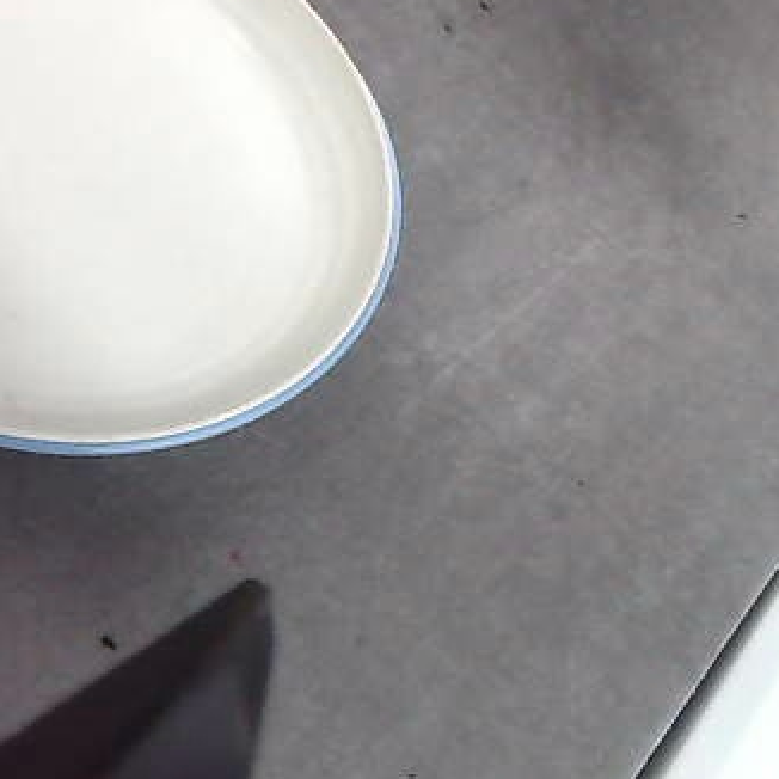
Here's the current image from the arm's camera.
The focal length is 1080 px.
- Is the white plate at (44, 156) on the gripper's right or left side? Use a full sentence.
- The white plate at (44, 156) is positioned to the gripper's left.
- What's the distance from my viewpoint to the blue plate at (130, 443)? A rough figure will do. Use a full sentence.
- The estimated depth of the blue plate at (130, 443) from the camera is 31 centimetres.
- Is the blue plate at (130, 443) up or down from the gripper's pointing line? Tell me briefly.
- You'd move down.
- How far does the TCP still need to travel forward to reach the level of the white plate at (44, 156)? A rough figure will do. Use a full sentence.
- Depth-wise, along the approach, the white plate at (44, 156) lies in front of the fingers by 24 centimetres.
